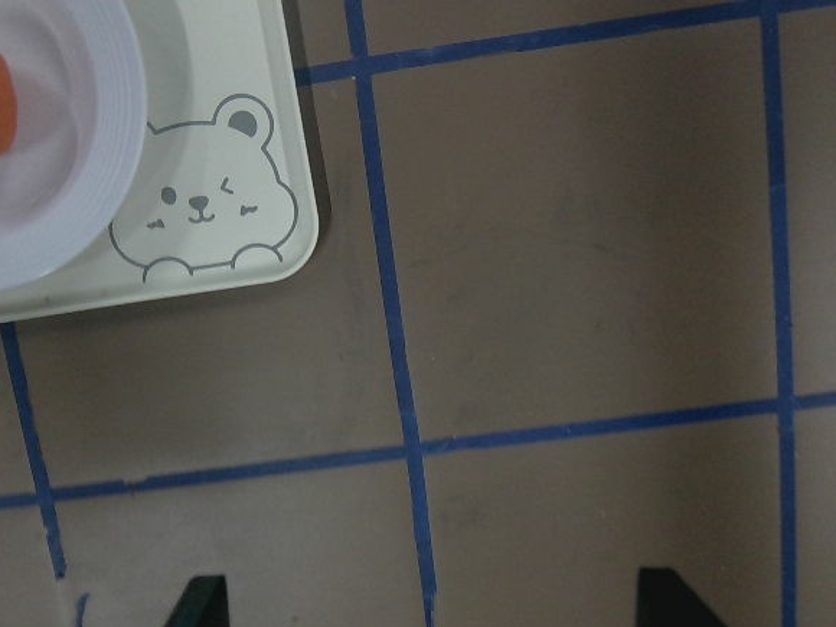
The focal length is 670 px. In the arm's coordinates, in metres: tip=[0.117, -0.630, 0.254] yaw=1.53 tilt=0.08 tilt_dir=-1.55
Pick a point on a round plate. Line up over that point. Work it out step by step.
Round plate: at (7, 219)
Where the gripper would land: (431, 397)
Gap right in the picture ≈ -0.256 m
Gap up in the picture ≈ 0.114 m
Picture right, in the arm's axes = (cos(yaw), sin(yaw)) = (cos(1.53), sin(1.53)) = (0.041, 0.999)
Picture up, in the arm's axes = (-sin(yaw), cos(yaw)) = (-0.999, 0.041)
Move = gap right · picture right + gap up · picture up = -0.256 · (0.041, 0.999) + 0.114 · (-0.999, 0.041) = (-0.124, -0.251) m
Target = tip + move = (0.117, -0.630) + (-0.124, -0.251) = (-0.007, -0.881) m
Distance to move = √((-0.124)² + (-0.251)²) = 0.280 m
Already lined up (within 0.02 m)? 0.280 ≥ 0.02, so no
